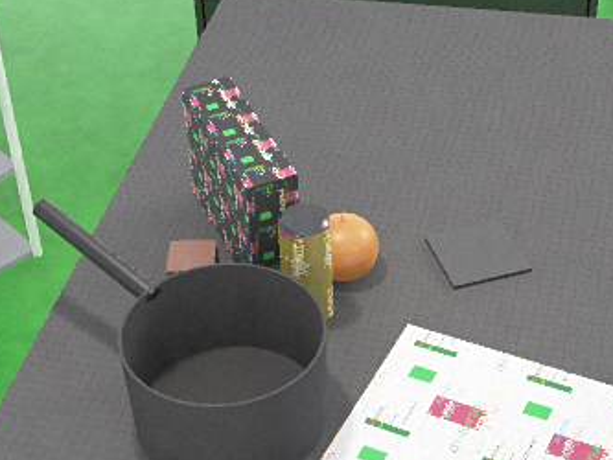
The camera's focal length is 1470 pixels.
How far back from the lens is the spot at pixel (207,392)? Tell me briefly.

1.49 metres or so.

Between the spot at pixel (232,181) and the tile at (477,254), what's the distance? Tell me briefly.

0.29 metres or so.

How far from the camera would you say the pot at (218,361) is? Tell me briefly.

I'd say 1.52 metres.

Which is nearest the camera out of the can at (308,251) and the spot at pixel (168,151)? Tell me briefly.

That would be the can at (308,251).

